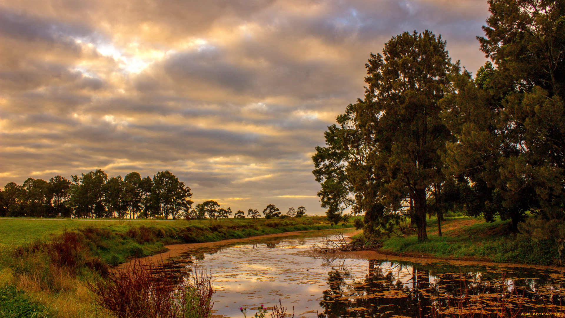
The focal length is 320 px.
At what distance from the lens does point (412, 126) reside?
20.7 metres

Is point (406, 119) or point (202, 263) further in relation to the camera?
point (406, 119)

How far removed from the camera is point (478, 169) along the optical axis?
17688 millimetres

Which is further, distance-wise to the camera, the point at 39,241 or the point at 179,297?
the point at 39,241

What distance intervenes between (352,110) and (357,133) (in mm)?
6904

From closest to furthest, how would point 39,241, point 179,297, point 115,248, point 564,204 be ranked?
point 179,297 → point 39,241 → point 564,204 → point 115,248

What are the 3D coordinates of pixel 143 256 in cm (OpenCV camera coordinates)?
(-823, 575, 1902)

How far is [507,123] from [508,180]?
3.04m

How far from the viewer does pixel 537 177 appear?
44.7 feet

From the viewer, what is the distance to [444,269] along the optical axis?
13.9 m

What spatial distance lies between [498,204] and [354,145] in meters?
10.0

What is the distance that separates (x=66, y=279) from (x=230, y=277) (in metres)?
5.88

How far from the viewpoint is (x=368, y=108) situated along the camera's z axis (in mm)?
21938

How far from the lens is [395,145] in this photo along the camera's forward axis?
2047 centimetres

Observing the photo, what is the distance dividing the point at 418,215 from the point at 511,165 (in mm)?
7573

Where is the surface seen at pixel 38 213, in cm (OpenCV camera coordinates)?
(-5926, 1325, 7812)

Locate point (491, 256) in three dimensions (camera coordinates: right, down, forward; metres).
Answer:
(10.21, 4.74, 15.73)

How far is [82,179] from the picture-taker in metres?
79.6

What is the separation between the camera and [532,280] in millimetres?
10938

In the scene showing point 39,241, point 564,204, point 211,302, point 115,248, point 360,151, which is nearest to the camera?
point 211,302

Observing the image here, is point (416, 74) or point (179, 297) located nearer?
point (179, 297)

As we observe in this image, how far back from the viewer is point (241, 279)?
41.5ft

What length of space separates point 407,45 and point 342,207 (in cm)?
1401
